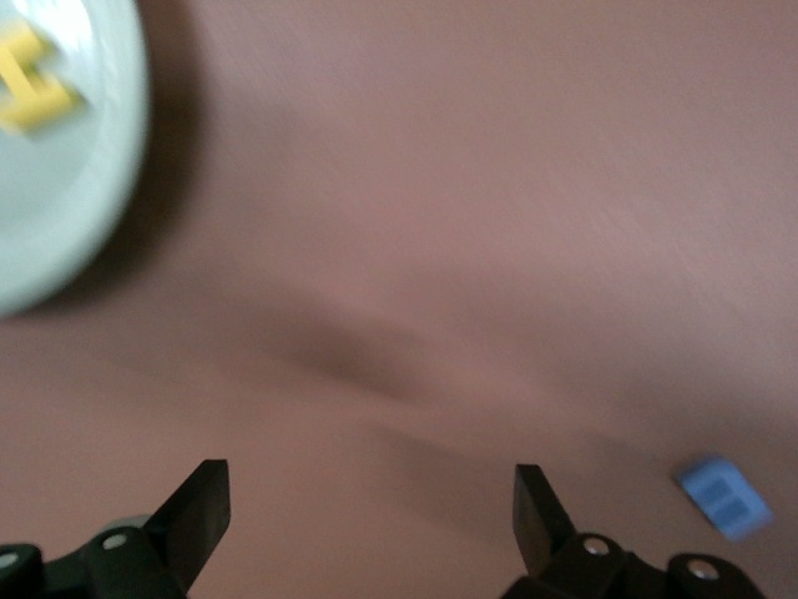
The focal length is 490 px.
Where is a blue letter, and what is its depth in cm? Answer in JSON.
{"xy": [726, 497], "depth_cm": 22.3}
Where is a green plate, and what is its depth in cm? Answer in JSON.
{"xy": [75, 238], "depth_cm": 18.5}
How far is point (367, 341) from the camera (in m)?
0.22
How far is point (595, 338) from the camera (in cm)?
21.4
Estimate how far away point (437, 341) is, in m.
0.22
